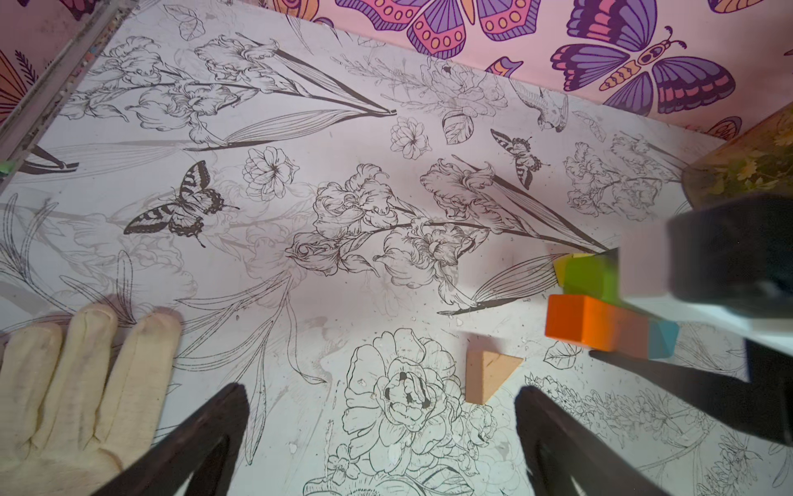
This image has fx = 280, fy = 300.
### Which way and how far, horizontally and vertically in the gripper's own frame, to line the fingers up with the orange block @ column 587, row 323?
right by 13.2 centimetres, down by 3.6 centimetres

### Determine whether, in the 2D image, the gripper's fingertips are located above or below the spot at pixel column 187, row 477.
above

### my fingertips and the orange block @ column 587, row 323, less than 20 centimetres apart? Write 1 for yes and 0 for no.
1

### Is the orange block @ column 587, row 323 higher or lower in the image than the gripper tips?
higher

